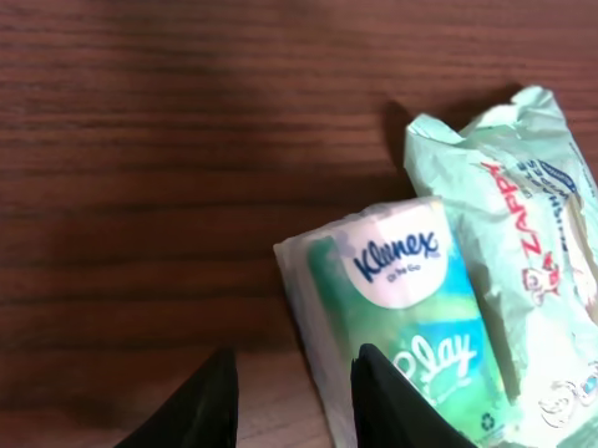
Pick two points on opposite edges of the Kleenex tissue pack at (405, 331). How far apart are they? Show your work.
Actual span ≈ 5.2 cm
Endpoints: (308, 362), (478, 308)
Span in pixels = sqrt((478 - 308)^2 + (362 - 308)^2) = 178 px
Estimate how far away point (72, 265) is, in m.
0.115
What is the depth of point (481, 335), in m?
0.115
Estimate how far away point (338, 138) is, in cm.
14.6
